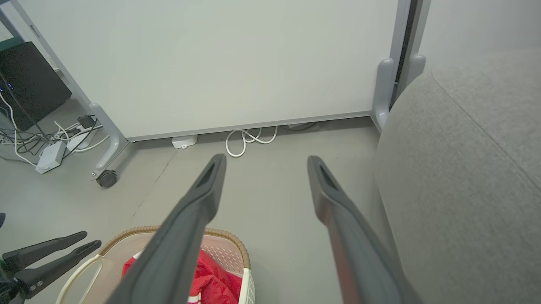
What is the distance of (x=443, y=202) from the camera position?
20.2 centimetres

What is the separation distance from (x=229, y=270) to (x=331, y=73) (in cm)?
55.3

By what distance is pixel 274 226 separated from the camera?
0.510 metres

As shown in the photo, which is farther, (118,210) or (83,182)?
(83,182)

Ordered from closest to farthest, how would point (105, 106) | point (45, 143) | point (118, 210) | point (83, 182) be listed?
1. point (118, 210)
2. point (105, 106)
3. point (83, 182)
4. point (45, 143)

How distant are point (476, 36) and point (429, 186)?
538mm

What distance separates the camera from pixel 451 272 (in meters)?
0.184

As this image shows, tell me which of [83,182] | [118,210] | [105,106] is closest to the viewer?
[118,210]

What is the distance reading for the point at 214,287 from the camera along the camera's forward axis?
0.322 m

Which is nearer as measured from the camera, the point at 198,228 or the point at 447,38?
the point at 198,228

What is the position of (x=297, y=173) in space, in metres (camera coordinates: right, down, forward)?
(0.088, 0.070, 0.623)

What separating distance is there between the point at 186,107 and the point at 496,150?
72.9 centimetres

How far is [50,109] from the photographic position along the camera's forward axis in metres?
1.531

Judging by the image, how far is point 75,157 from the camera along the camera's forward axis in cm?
93.3

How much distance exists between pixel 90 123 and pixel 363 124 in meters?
1.368

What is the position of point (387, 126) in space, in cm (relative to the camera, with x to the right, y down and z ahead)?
(21.4, -4.4, 36.5)

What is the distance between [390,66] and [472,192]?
487 mm

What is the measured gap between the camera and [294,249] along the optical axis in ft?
1.511

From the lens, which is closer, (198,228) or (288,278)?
(198,228)

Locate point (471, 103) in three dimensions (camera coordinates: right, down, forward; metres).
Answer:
(0.216, -0.050, 0.208)

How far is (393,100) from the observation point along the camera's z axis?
61.9 centimetres

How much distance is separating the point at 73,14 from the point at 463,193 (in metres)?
0.874

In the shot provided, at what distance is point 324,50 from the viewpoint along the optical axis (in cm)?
54.2
